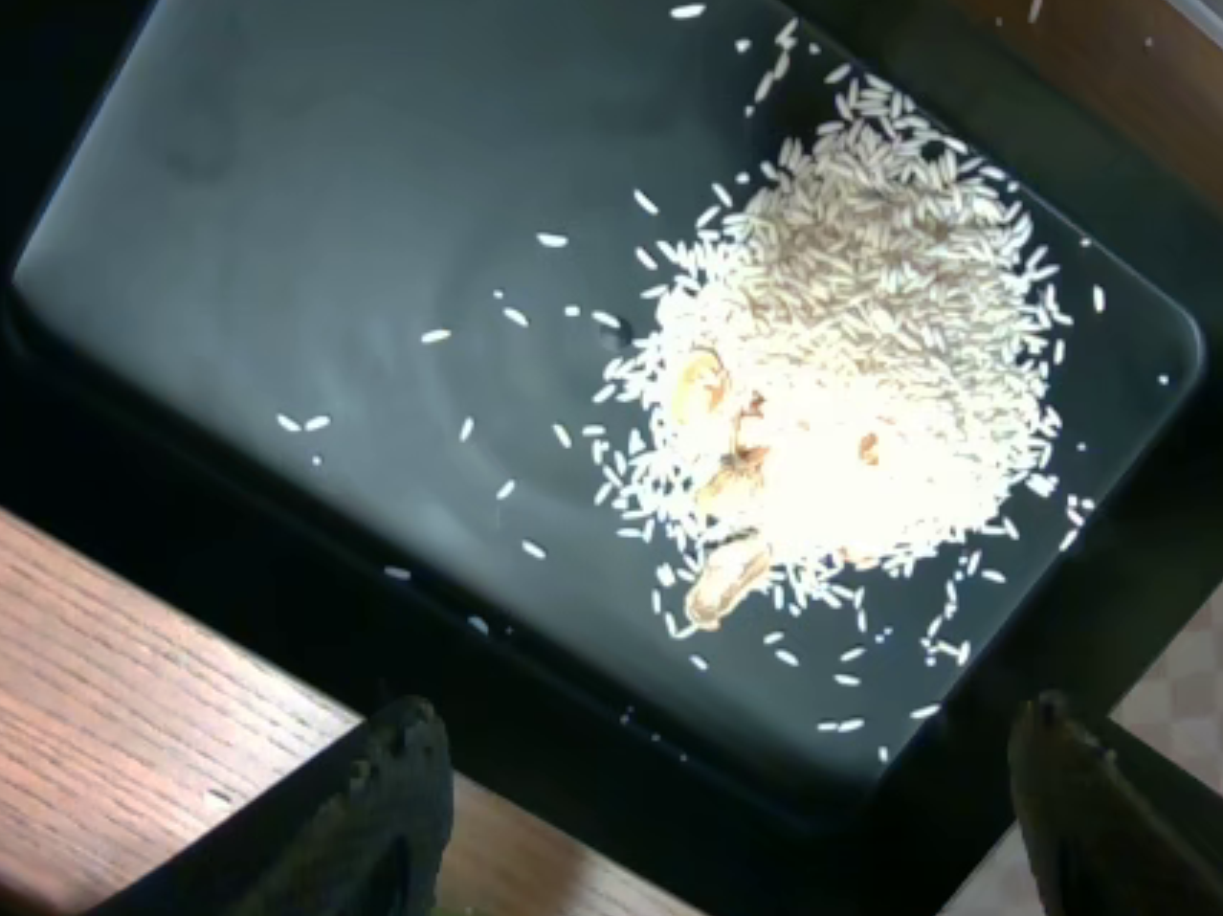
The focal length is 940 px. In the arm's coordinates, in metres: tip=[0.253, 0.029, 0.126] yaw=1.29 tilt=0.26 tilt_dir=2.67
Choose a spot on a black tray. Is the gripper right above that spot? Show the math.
Black tray: pixel (7, 380)
Going straight down, the gripper lands at: (693, 449)
Offset right in the picture ≈ -0.160 m
Offset up in the picture ≈ 0.016 m
Picture right, in the arm's axes = (cos(yaw), sin(yaw)) = (cos(1.29), sin(1.29)) = (0.277, 0.961)
Picture up, in the arm's axes = (-sin(yaw), cos(yaw)) = (-0.961, 0.277)
Move = offset right × picture right + offset up × picture up = -0.160 × (0.277, 0.961) + 0.016 × (-0.961, 0.277) = (-0.060, -0.149) m
New position = tip + move = (0.253, 0.029) + (-0.060, -0.149) = (0.193, -0.120) m
Distance to move = √((-0.060)² + (-0.149)²) = 0.161 m
Lined up (within 0.02 m)? 0.161 ≥ 0.02, so no
